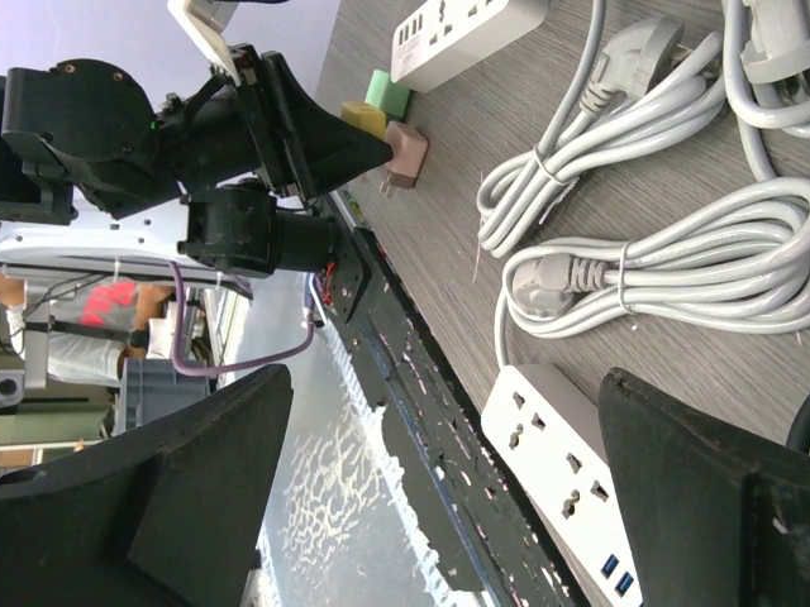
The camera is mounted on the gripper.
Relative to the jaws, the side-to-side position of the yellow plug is 0.068 meters left.
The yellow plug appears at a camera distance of 0.442 meters.
